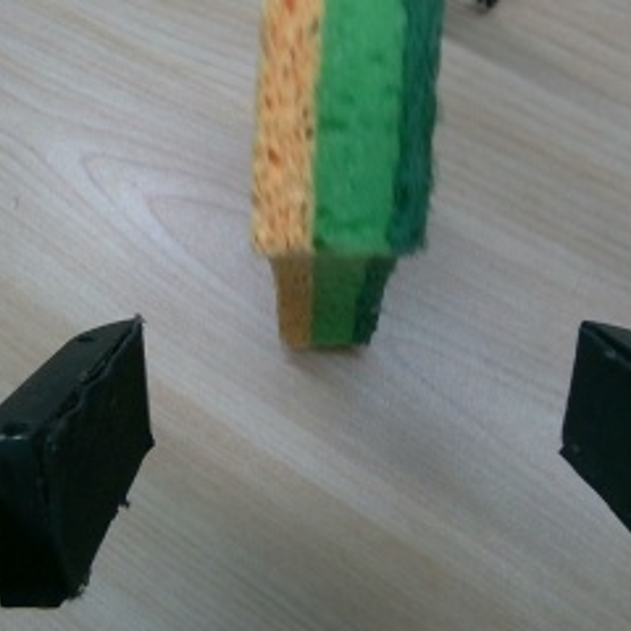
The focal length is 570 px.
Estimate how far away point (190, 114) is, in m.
0.193
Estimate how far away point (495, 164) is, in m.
0.183
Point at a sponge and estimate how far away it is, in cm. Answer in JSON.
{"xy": [348, 48], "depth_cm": 8.0}
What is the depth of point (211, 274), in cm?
17.9
